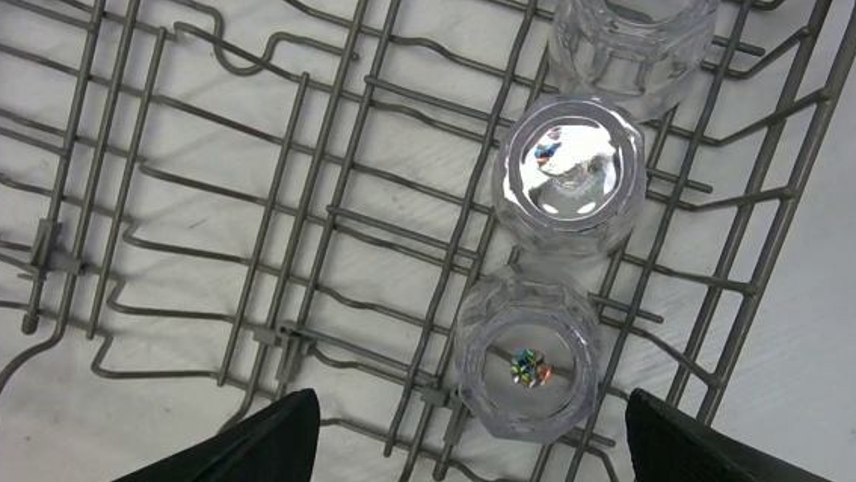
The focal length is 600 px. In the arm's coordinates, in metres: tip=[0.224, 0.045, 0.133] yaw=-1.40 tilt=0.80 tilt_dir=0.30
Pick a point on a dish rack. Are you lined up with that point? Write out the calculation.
Dish rack: at (369, 120)
Spot straight below the gripper: (487, 366)
Offset right in the image: about -0.061 m
Offset up in the image: about 0.098 m
Image right, in the arm's axes = (cos(yaw), sin(yaw)) = (cos(-1.40), sin(-1.40)) = (0.170, -0.985)
Image up, in the arm's axes = (-sin(yaw), cos(yaw)) = (0.985, 0.170)
Move = offset right * image right + offset up * image up = -0.061 * (0.170, -0.985) + 0.098 * (0.985, 0.170) = (0.086, 0.077) m
New position = tip + move = (0.224, 0.045) + (0.086, 0.077) = (0.310, 0.122) m
Distance to move = sqrt(0.086^2 + 0.077^2) = 0.115 m
Lined up (within 0.02 m)? 0.115 >= 0.02, so no
